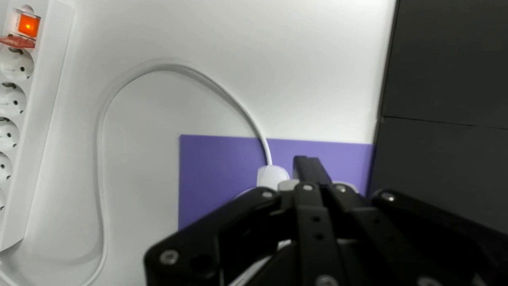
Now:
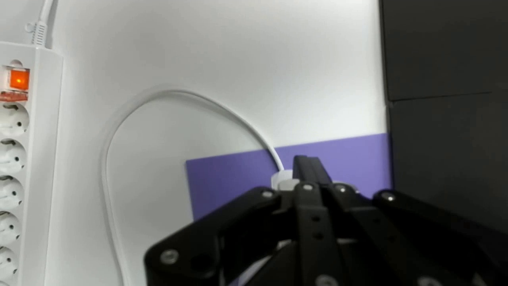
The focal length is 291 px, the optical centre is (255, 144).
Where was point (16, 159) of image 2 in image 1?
[15, 102]
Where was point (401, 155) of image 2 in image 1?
[380, 168]
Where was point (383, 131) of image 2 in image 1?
[369, 142]
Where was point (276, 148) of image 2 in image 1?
[268, 139]
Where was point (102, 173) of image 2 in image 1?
[97, 131]
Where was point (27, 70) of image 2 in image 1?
[37, 17]
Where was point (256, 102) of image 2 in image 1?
[257, 92]
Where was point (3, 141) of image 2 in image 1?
[4, 83]
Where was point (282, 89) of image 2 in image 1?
[284, 85]
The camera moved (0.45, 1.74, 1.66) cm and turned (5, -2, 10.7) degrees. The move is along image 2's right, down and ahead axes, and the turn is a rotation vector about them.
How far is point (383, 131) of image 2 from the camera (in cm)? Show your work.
Same point in image 1: (369, 142)
Lens distortion: small
With the camera's turn undone = (369, 142) rotated by (-5, 2, -10.7) degrees = (381, 145)
Shift in y = 145 − 131 = 14 px
Pixels from centre = 145 − 144 = 1 px
Depth = (focal length × move down − pixels from centre × move ahead) ÷ shift = (291 × 1.74 − 1 × 1.66) ÷ 14 = (506.34 − 1.66) ÷ 14 = 504.68 ÷ 14 = 36.0 cm
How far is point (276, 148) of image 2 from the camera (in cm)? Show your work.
Same point in image 1: (268, 139)
Lens distortion: small
With the camera's turn undone = (268, 139) rotated by (-5, 2, -10.7) degrees = (279, 161)
Shift in y = 161 − 148 = 13 px
Pixels from centre = 161 − 144 = 17 px
Depth = (focal length × move down − pixels from centre × move ahead) ÷ shift = (291 × 1.74 − 17 × 1.66) ÷ 13 = (506.34 − 28.22) ÷ 13 = 478.12 ÷ 13 = 36.8 cm
